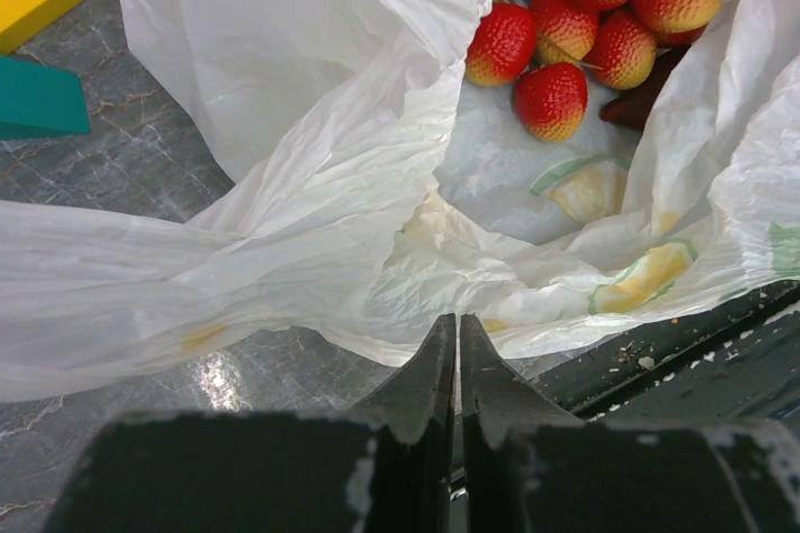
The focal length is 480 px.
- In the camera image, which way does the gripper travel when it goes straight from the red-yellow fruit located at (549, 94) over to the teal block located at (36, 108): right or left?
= left
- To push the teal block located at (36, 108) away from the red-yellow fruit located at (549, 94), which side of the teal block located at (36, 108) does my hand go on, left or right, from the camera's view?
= right
